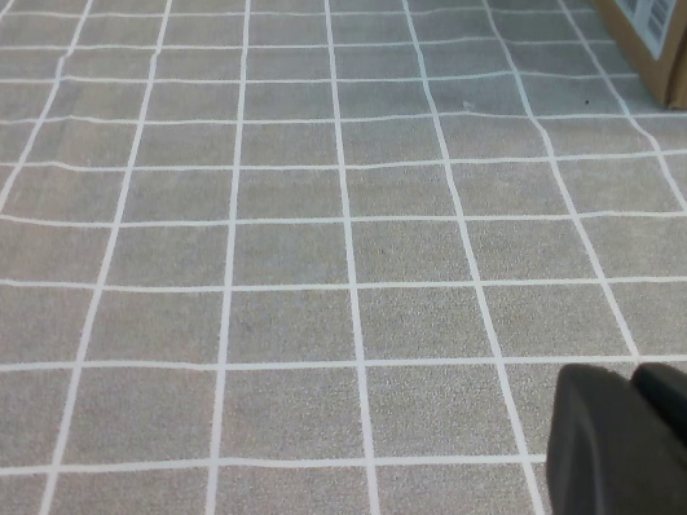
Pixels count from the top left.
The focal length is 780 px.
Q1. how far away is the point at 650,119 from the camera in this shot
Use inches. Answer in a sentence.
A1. It's roughly 15.5 inches from the lens.

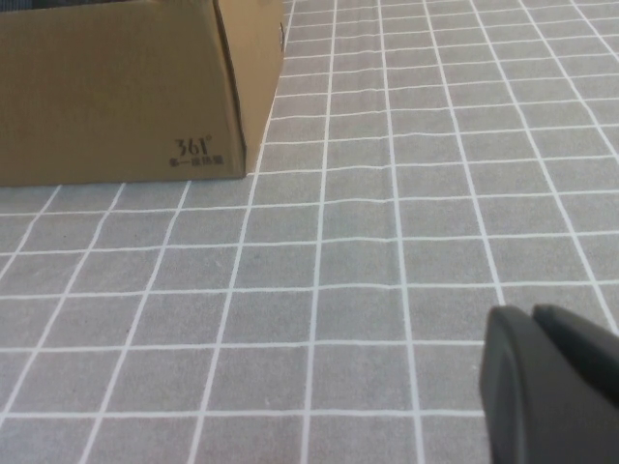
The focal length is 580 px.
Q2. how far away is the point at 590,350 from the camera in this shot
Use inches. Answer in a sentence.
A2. It's roughly 3.8 inches from the lens.

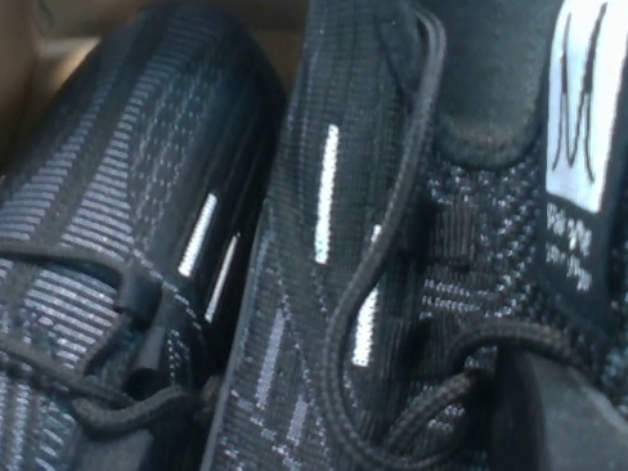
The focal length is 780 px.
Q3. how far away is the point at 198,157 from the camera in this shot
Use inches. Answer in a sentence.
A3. It's roughly 8.2 inches from the lens.

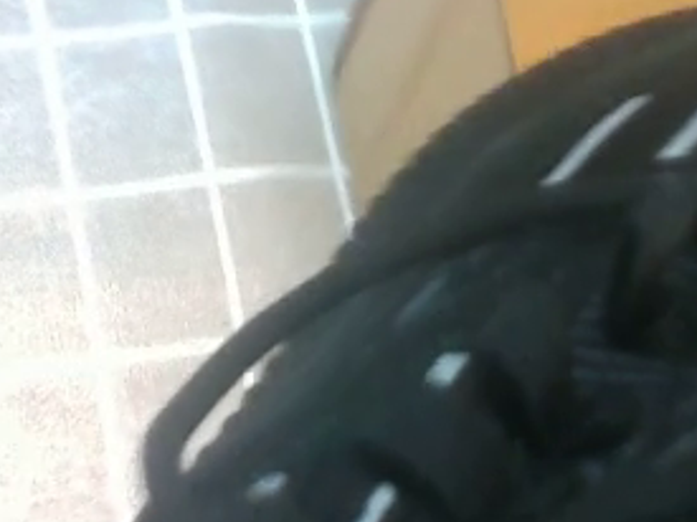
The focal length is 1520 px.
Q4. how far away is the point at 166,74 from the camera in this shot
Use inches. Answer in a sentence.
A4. It's roughly 17.5 inches from the lens.

